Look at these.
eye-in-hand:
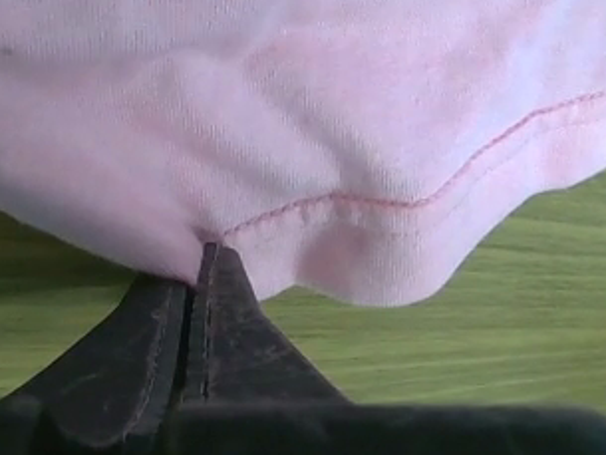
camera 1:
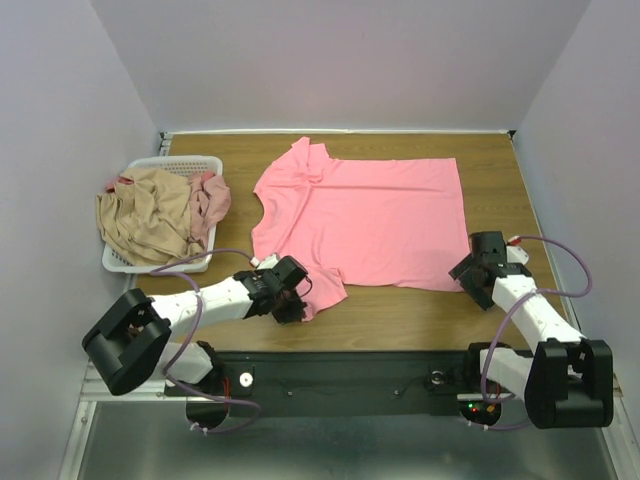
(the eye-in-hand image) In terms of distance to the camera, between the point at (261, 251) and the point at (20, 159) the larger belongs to the point at (261, 251).
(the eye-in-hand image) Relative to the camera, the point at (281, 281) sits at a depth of 6.3 inches.
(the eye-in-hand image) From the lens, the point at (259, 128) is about 5.2 inches away.
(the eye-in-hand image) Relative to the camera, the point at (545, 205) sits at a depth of 7.5 inches.
